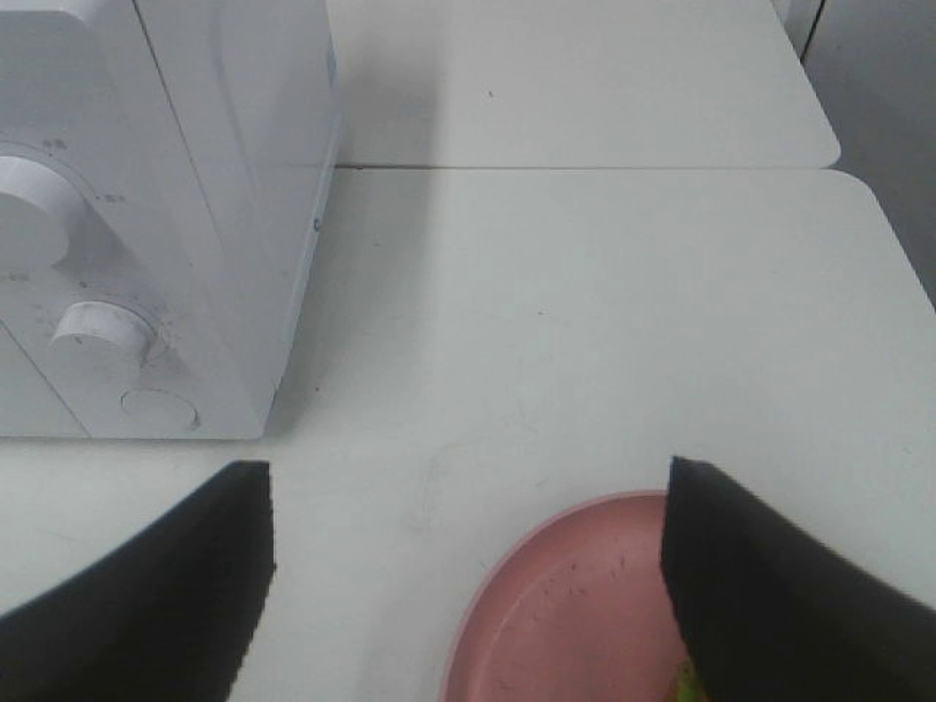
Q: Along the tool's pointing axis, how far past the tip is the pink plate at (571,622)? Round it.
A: ~0.16 m
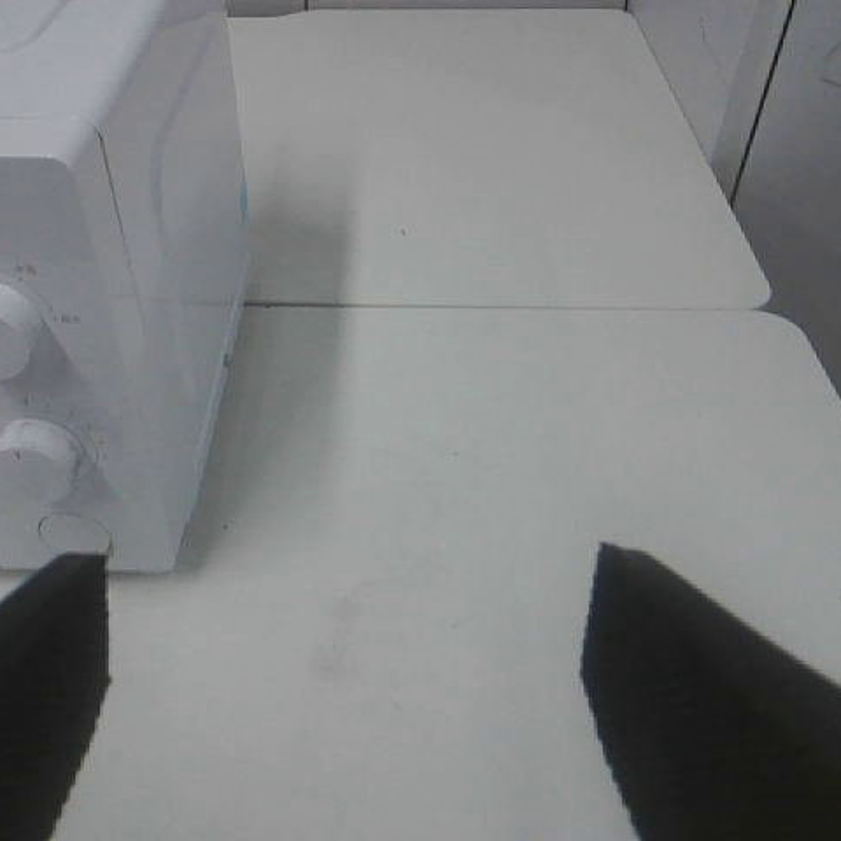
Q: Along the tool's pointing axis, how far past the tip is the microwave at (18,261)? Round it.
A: ~0.22 m
